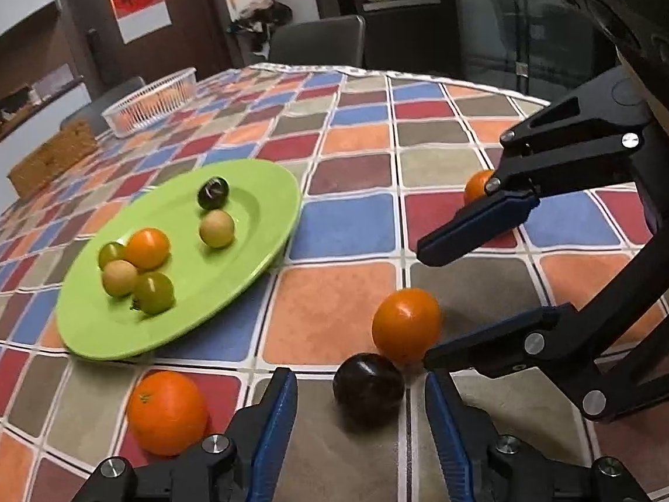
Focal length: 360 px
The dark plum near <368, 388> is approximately 29mm in width.
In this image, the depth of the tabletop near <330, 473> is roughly 133mm.
